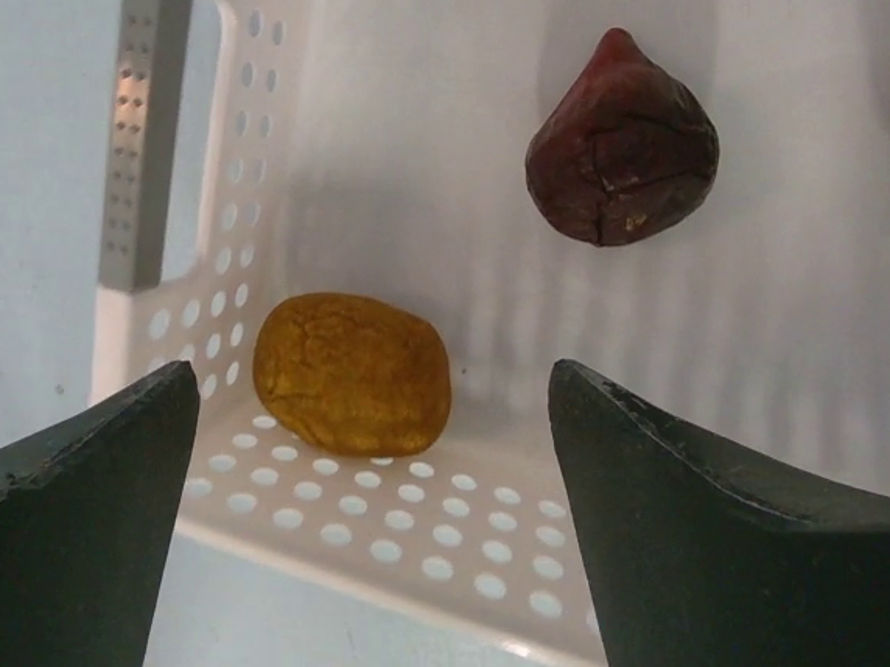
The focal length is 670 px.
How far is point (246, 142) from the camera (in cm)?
21.2
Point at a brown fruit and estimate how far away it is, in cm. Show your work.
Pixel: (623, 146)
Opposite edges: (572, 236), (678, 81)
Apparent span = sqrt((678 - 572)^2 + (236 - 81)^2) = 188 px
Actual span: about 4.8 cm
Depth = focal length * actual span / apparent span = 670 * 4.8 / 188 = 17.1 cm
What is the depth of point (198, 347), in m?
0.21
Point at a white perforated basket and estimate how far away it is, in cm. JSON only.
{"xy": [811, 321], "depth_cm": 20.6}
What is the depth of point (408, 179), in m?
0.23
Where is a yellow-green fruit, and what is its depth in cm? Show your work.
Pixel: (352, 370)
Opposite edges: (254, 374), (448, 374)
Apparent span = 448 - 254 = 194 px
Actual span: about 6.2 cm
Depth = focal length * actual span / apparent span = 670 * 6.2 / 194 = 21.4 cm
